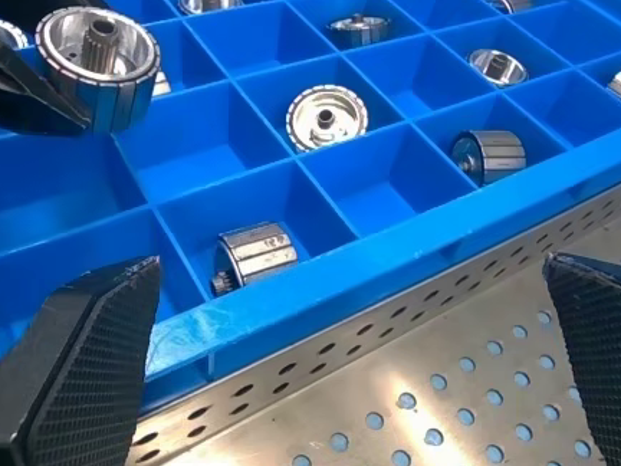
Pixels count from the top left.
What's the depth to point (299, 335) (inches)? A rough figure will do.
7 in

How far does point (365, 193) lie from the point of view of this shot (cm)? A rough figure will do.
27 cm

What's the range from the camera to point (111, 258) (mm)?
198 mm

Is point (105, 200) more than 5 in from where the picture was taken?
yes

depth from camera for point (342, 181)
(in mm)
252 mm

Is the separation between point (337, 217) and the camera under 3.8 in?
no

